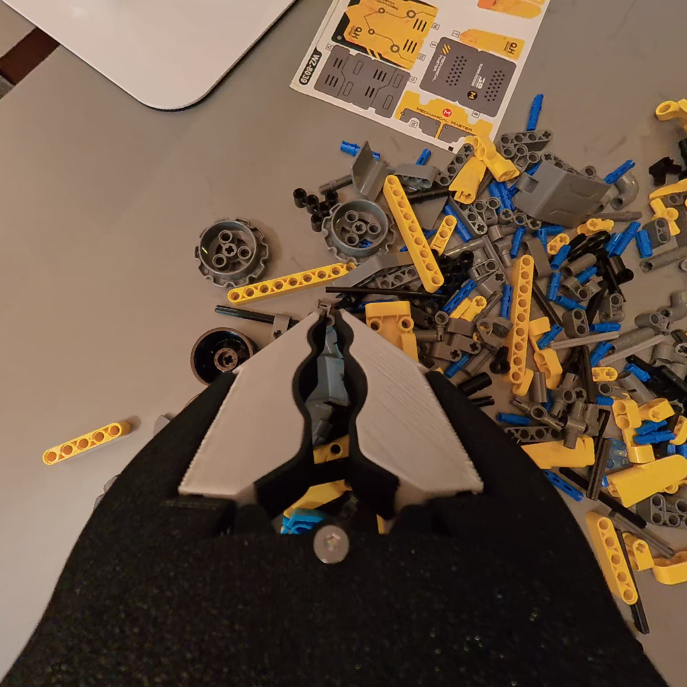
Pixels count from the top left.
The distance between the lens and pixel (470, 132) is 194 mm.
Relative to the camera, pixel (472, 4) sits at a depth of 207 mm.
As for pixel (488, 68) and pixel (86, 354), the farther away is pixel (488, 68).
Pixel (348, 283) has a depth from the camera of 166 mm.
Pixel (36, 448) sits 157 mm from the camera.
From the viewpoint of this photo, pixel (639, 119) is 200 mm away.
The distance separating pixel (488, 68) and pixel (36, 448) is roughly 342 mm.
